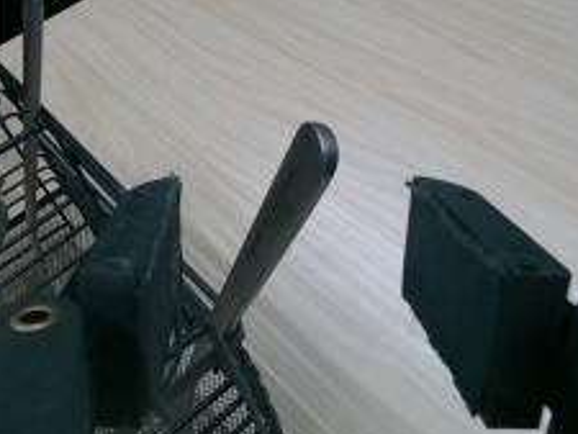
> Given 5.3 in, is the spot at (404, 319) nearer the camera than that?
no
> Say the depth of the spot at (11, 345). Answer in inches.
2.4 in
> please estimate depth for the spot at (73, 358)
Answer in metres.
0.060 m
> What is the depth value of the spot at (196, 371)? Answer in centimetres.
15.0 cm
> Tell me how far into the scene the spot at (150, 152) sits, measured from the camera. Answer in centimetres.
37.9 cm
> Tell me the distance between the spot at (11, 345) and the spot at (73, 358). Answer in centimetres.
0.8 cm
